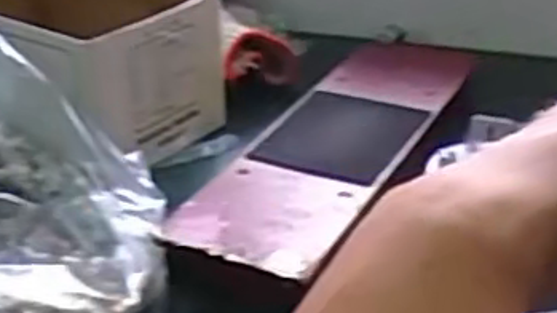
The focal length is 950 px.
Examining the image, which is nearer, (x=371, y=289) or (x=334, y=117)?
(x=371, y=289)

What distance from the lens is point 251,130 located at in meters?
0.614

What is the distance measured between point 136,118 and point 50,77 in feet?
0.217

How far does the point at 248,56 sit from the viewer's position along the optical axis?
2.137 feet

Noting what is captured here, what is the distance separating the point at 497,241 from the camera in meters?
0.261

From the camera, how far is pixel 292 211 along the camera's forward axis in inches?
19.07

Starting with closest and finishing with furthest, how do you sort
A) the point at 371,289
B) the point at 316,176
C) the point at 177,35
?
the point at 371,289
the point at 316,176
the point at 177,35

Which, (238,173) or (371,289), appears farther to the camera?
(238,173)

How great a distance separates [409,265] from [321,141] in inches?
11.52

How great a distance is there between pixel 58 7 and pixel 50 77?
182 mm

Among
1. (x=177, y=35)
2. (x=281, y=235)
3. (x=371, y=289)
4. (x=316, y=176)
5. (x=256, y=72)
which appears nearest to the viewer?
(x=371, y=289)

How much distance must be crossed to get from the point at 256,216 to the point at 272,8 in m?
0.382

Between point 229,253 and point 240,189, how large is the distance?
6.0cm

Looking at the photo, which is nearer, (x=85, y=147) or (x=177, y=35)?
(x=85, y=147)

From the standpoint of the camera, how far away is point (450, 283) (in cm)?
25.4

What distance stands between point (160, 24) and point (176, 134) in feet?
0.245

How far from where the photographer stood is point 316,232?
466 mm

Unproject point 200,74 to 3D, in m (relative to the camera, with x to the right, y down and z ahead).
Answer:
(-0.050, -0.052, 0.596)

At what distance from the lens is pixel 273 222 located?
0.474 meters

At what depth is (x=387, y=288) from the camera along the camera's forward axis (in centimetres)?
25.7

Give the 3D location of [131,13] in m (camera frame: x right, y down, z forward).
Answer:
(-0.104, -0.101, 0.660)

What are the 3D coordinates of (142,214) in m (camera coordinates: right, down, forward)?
(-0.069, 0.029, 0.477)

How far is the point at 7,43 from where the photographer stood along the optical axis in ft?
1.638
